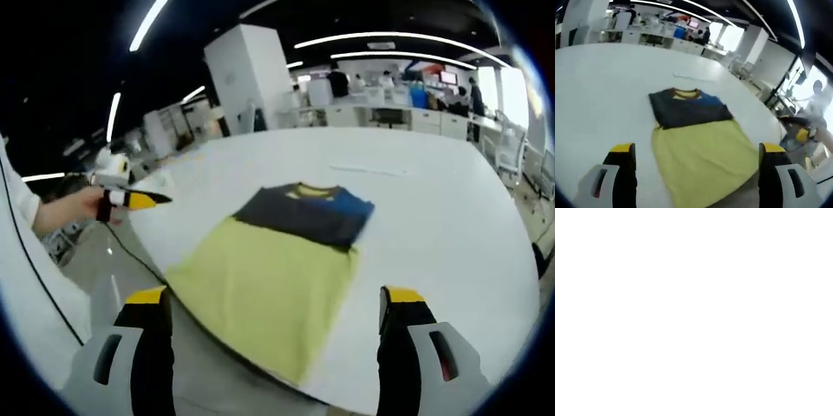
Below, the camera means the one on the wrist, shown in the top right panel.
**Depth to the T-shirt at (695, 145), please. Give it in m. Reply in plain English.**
The T-shirt at (695, 145) sits about 0.3 m away.

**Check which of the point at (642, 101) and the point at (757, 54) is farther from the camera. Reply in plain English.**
The point at (757, 54), by depth.

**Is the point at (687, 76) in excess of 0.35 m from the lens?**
yes

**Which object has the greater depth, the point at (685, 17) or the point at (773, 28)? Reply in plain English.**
Farther: the point at (685, 17)

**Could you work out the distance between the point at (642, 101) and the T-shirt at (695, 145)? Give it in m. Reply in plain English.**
The distance is about 0.2 m.

